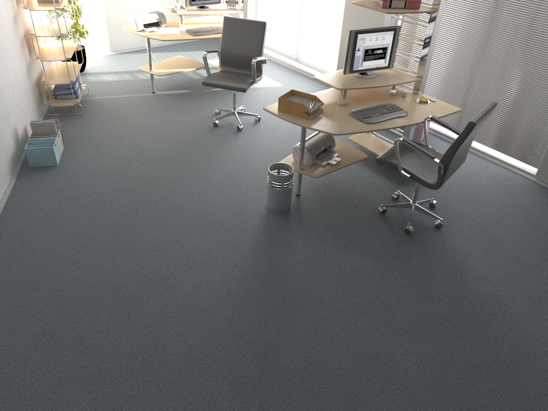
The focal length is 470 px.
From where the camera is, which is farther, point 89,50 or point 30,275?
point 89,50

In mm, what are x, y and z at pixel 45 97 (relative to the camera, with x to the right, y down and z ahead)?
(-2539, -1205, 5279)

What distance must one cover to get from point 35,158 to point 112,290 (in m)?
1.91

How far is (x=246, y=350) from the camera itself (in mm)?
2827

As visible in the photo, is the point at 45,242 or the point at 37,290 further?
the point at 45,242

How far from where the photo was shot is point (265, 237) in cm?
371

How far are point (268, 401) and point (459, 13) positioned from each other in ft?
13.6

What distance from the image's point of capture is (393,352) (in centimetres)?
287

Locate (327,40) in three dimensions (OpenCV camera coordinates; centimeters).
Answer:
(72, -220, 632)

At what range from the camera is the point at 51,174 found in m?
4.31

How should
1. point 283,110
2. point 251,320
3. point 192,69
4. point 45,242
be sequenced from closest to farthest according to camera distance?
point 251,320, point 45,242, point 283,110, point 192,69

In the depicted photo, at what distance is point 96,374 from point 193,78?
183 inches

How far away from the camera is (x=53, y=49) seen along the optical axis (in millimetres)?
5221

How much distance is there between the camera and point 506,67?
15.0 feet

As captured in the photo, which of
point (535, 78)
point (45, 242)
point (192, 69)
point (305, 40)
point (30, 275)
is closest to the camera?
point (30, 275)

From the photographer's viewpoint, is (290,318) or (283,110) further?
(283,110)

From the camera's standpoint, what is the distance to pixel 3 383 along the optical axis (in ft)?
8.43

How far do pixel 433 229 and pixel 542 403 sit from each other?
1570 millimetres

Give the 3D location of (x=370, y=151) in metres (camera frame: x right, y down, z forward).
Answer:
(0.96, -0.54, 4.70)

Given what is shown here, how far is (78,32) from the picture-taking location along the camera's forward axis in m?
6.12

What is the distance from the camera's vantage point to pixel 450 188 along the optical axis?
14.6 feet

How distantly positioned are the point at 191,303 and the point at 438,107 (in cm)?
269

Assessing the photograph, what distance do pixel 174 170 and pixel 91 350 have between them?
207cm
